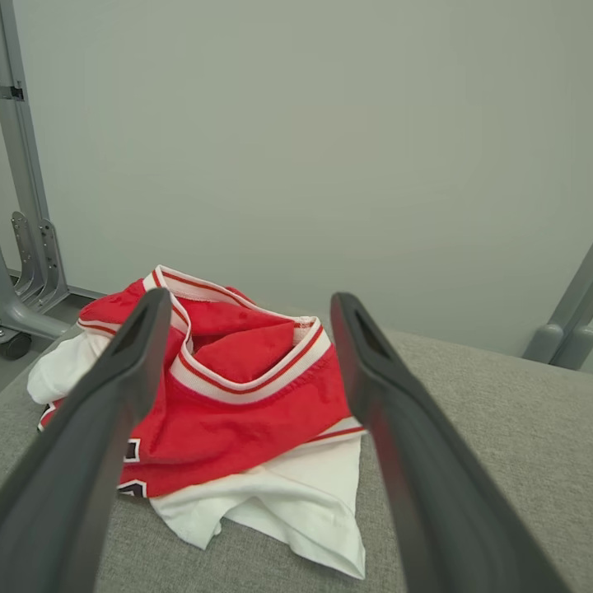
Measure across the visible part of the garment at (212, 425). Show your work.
Actual span ≈ 14.7 cm
Edge pixels: (176, 536), (253, 302)
Apparent span = √((253 - 176)² + (536 - 302)²) = 246 px
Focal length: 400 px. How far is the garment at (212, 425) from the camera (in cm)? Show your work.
Distance = focal length × actual span / apparent span = 400 × 14.7 / 246 = 23.9 cm
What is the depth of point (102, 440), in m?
0.07
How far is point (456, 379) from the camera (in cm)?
32.1
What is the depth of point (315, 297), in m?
0.67
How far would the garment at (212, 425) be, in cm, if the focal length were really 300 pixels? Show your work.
Distance = focal length × actual span / apparent span = 300 × 14.7 / 246 = 17.9 cm
